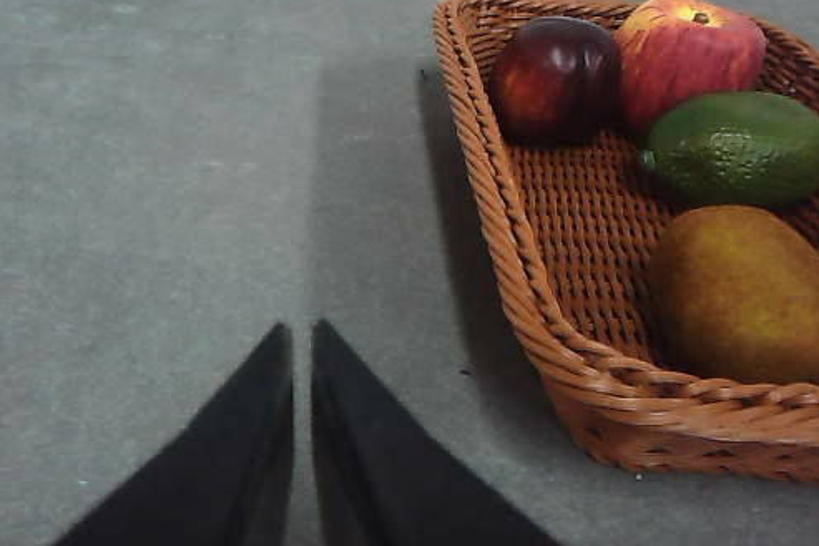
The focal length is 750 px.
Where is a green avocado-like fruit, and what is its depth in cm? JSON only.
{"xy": [738, 146], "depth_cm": 31.5}
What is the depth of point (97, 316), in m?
0.275
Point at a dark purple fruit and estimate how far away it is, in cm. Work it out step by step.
Pixel: (557, 78)
Edge pixels: (554, 17), (554, 143)
Span in the image = 143 - 17 = 126 px
True span ~ 6.2 cm
Depth = focal length * true span / span in the image = 750 * 6.2 / 126 = 36.9 cm
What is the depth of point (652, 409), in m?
0.187
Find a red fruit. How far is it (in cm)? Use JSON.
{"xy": [690, 58], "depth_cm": 35.2}
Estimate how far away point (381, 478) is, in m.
0.078
